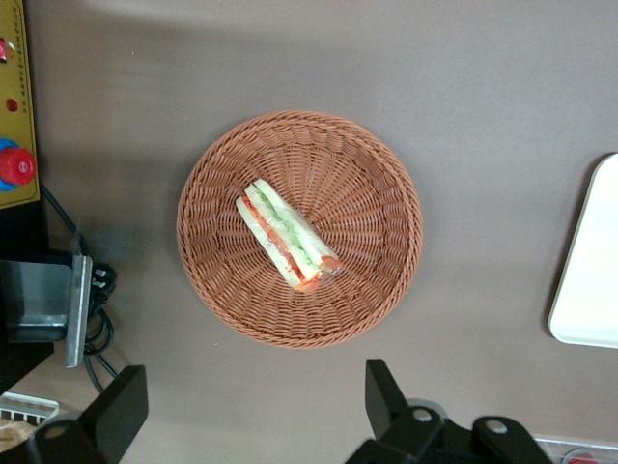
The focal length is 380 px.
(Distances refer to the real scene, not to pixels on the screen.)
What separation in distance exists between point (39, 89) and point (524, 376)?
77.2 cm

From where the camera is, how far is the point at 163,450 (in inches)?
24.05

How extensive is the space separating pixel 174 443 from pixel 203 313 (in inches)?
9.58

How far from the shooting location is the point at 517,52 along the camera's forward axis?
1.445 ft

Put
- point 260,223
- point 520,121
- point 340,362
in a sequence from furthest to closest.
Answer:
1. point 340,362
2. point 520,121
3. point 260,223

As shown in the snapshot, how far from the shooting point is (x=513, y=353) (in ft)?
1.792

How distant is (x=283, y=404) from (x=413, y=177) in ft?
1.286

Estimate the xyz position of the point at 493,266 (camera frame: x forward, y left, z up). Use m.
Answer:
(0.511, -0.250, -0.040)

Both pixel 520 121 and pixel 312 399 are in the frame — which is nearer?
pixel 520 121

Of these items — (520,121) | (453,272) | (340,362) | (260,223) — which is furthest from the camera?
(340,362)

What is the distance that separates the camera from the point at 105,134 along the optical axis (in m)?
0.477

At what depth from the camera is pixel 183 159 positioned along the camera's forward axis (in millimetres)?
482

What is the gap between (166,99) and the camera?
0.464 meters

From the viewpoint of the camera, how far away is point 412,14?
432 millimetres

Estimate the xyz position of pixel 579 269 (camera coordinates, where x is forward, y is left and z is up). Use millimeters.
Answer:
(502, -362, -44)

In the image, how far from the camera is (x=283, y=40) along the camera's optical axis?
0.443m

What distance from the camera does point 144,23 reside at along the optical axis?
0.442 metres

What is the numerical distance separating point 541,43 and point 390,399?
490mm

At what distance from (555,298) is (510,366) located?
12.2 cm

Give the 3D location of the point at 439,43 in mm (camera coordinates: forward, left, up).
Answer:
(440, -151, 228)

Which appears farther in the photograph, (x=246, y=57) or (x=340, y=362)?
(x=340, y=362)

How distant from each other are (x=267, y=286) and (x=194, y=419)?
267 mm
